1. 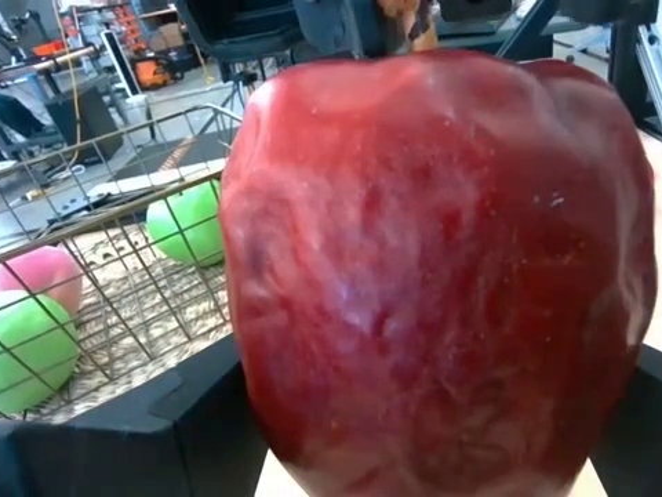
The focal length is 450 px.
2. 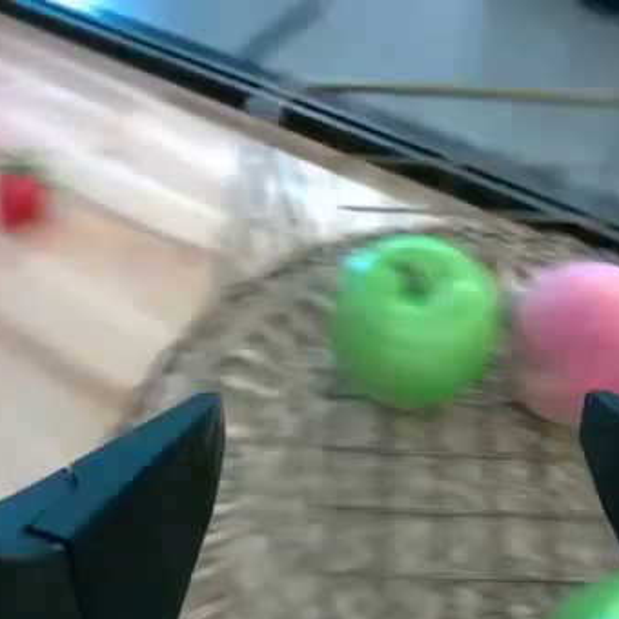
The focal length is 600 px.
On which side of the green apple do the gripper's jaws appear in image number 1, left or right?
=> Right.
